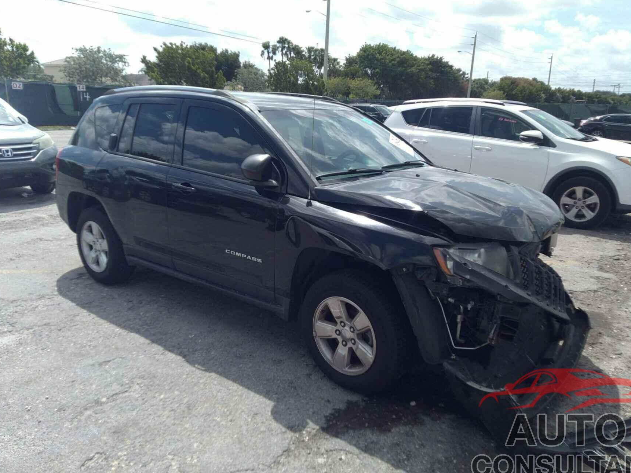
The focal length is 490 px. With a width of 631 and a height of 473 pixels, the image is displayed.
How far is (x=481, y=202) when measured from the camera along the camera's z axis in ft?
10.3

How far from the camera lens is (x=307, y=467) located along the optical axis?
8.58ft

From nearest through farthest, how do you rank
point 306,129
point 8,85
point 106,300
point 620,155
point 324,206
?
point 324,206 → point 306,129 → point 106,300 → point 620,155 → point 8,85

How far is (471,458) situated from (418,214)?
1.38 m

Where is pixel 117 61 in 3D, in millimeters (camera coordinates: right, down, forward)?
(-27910, -24693, 70247)

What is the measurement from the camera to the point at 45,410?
10.3 feet

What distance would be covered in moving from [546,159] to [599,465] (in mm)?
5880

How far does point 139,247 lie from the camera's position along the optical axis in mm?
4572

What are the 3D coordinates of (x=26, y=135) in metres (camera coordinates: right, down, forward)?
(-5.33, -1.87, 9.23)

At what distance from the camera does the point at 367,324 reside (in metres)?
3.02

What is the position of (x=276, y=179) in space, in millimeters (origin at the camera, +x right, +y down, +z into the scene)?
(-275, -398, 3459)

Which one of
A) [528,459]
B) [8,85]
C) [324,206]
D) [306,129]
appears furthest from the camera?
[8,85]

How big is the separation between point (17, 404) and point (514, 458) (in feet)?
9.89

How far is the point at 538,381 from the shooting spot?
2804mm

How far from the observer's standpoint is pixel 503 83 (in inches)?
2732

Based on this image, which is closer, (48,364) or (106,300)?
(48,364)

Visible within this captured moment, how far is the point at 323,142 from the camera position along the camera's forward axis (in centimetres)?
380

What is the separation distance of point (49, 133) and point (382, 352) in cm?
2503

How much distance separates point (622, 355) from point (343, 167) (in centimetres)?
257

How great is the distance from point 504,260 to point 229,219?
1960mm

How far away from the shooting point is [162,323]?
4.29 metres

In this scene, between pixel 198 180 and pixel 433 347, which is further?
pixel 198 180

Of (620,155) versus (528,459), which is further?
(620,155)
